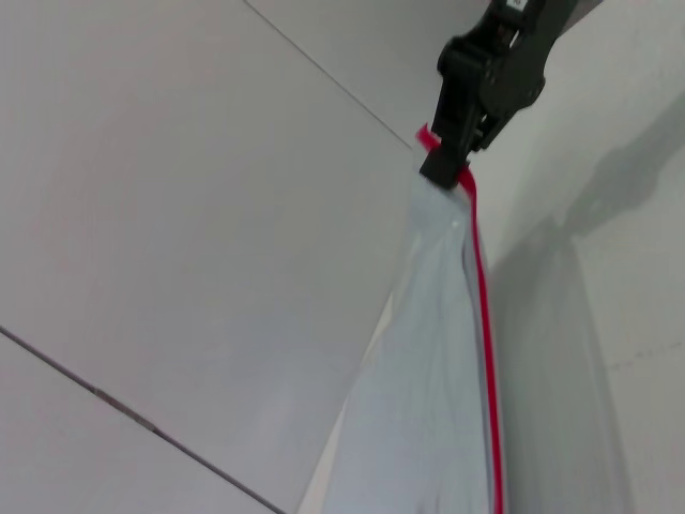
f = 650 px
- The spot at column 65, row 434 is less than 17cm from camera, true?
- no
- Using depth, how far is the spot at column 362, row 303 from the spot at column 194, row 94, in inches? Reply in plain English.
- The distance from the spot at column 362, row 303 to the spot at column 194, row 94 is 9in.
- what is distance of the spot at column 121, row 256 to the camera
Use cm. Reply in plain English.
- The range from the camera to the spot at column 121, row 256 is 45cm.
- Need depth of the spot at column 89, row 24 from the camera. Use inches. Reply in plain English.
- Relative to the camera, the spot at column 89, row 24 sits at a depth of 19in.
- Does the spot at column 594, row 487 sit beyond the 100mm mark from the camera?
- yes
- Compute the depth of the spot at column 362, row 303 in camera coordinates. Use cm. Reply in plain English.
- From the viewpoint of this photo, the spot at column 362, row 303 is 56cm away.
